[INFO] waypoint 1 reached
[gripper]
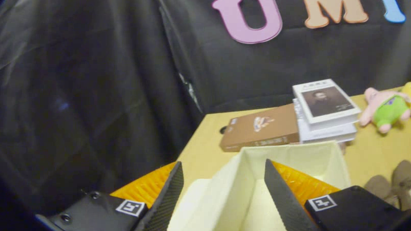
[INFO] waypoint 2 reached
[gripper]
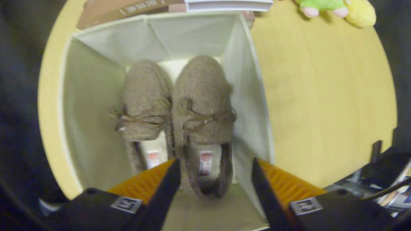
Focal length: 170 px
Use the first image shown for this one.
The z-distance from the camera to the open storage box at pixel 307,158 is 294 millimeters.
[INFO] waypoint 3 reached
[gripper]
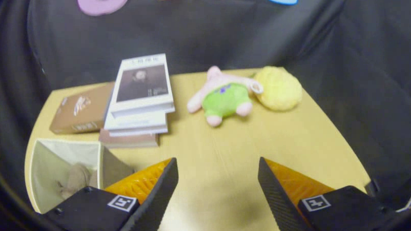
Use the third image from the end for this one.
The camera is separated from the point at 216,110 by 1029 millimeters.
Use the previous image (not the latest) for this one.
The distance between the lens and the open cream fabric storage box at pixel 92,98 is 184 millimeters.
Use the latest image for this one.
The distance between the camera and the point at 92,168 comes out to 331 millimeters.
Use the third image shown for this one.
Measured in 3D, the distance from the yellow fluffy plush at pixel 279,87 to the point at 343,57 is 623 millimeters.
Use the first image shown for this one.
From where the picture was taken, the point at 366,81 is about 543 millimeters away.
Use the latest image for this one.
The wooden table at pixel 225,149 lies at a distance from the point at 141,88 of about 298 millimeters.
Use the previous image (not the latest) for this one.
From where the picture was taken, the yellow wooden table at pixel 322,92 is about 316 millimeters away.
